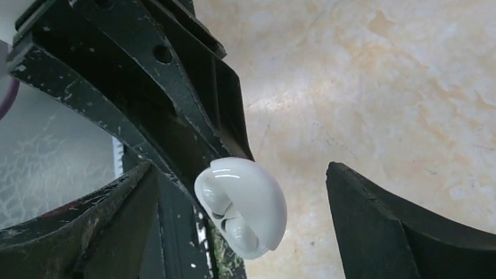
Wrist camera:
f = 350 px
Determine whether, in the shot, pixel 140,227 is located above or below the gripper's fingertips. below
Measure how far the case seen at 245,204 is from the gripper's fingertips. approximately 0.015 m
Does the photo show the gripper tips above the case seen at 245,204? yes
